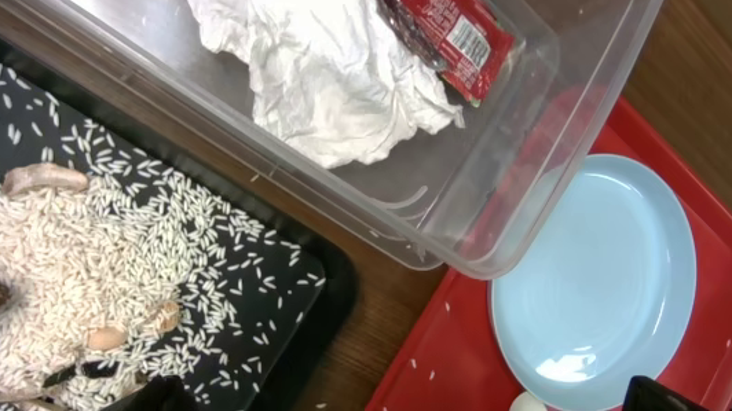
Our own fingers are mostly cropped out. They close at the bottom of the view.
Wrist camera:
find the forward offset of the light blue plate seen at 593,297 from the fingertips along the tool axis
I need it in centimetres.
21 cm or so.
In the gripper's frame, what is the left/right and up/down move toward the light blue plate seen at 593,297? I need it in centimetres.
You'd move 14 cm right and 11 cm down.
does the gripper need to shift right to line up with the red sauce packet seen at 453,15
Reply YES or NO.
YES
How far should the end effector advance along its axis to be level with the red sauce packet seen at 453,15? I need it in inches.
9 in in the pointing direction.
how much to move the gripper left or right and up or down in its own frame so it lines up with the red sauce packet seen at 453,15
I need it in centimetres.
It's 3 cm right and 8 cm up.
